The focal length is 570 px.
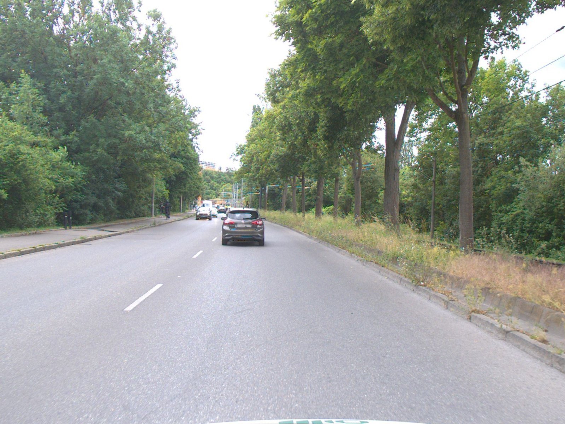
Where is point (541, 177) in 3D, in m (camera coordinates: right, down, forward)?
(16.07, -2.02, 34.98)

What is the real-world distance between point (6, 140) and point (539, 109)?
3600 cm

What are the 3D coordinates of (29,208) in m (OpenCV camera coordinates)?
(-12.30, -0.17, 28.01)

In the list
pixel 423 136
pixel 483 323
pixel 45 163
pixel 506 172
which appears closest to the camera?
pixel 483 323

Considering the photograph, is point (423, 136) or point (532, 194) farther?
point (423, 136)

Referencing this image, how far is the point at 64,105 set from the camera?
113ft

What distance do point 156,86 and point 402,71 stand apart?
30.7 m

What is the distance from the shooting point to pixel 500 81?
45.6 m

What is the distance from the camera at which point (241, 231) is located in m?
22.5

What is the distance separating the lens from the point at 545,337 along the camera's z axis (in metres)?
6.33

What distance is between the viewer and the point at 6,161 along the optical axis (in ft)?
73.1

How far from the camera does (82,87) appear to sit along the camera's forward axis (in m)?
36.3

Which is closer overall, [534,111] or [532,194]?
[532,194]

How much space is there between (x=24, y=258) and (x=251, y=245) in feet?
32.0

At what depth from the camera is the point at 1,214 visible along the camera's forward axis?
27.4 meters

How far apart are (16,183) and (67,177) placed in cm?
870

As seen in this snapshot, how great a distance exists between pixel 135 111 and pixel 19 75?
824cm

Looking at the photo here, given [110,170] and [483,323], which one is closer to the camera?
[483,323]

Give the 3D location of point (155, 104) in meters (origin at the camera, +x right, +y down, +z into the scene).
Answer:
(-9.14, -7.36, 41.16)

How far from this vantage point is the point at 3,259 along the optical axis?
1543cm

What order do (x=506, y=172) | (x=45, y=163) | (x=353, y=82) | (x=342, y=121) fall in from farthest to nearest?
(x=506, y=172) > (x=45, y=163) > (x=342, y=121) > (x=353, y=82)

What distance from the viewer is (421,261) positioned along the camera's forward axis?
42.4ft

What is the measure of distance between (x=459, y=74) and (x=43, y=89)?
1018 inches
